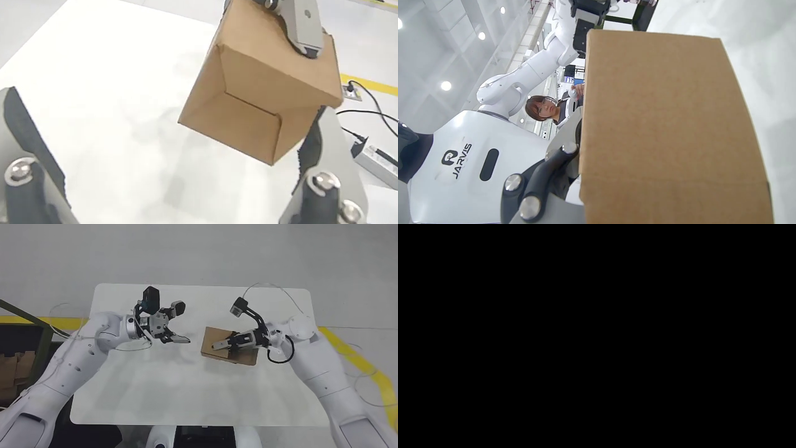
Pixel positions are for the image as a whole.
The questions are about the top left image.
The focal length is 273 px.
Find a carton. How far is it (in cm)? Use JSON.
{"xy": [263, 86], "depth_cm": 16.3}
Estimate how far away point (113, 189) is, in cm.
33.9
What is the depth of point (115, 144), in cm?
38.7
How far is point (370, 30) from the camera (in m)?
2.295
